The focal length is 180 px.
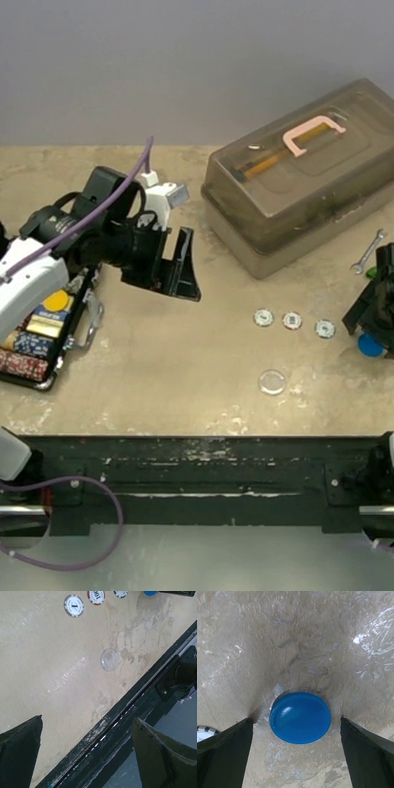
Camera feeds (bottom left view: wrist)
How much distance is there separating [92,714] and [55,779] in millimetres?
165

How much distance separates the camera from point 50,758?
37.0 cm

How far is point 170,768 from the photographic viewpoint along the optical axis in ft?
0.239

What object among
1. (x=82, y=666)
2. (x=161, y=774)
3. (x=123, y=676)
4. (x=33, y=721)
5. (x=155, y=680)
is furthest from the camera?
(x=155, y=680)

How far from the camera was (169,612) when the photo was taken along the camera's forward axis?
482 millimetres

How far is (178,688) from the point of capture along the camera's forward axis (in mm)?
538

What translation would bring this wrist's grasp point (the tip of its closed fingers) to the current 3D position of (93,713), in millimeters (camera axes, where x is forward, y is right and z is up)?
(260, -3, -31)

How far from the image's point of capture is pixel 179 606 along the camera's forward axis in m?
0.499

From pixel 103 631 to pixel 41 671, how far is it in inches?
6.31

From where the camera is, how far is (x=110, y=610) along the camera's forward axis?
0.382 meters

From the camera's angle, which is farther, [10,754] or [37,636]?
[37,636]

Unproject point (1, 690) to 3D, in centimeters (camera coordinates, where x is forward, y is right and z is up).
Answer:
(29.7, -16.6, -0.3)

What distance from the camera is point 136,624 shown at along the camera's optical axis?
1.405 feet

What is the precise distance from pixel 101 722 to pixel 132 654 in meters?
0.184

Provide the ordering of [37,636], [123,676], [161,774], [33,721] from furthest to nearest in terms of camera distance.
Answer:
[123,676], [37,636], [33,721], [161,774]

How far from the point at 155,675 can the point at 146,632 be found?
123 millimetres

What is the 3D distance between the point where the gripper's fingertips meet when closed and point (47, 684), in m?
0.213

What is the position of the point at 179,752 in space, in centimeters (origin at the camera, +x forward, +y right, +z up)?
(7.7, 3.5, -2.7)

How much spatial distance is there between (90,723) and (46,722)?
0.103 metres

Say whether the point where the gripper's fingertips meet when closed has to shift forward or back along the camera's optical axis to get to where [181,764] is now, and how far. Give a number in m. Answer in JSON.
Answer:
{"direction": "back", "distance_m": 0.084}

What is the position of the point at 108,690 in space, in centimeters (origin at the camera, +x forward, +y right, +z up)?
(42.0, 2.4, -0.3)

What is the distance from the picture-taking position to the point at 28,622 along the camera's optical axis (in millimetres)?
300

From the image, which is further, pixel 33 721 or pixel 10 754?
pixel 33 721

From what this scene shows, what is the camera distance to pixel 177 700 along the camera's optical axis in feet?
1.846

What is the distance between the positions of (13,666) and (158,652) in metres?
0.370

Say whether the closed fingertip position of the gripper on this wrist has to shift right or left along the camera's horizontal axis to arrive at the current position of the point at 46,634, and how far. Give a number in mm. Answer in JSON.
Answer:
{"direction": "left", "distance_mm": 86}

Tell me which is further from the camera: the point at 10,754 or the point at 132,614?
the point at 132,614
